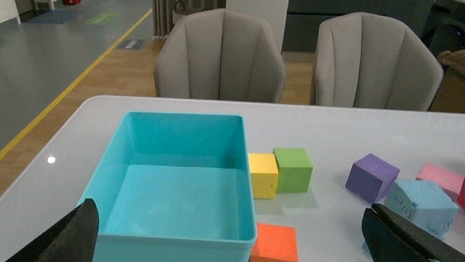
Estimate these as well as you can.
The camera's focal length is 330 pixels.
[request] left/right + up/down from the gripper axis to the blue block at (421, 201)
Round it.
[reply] Go 29 cm right and 21 cm down.
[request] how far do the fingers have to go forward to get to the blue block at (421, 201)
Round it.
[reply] Close to 26 cm.
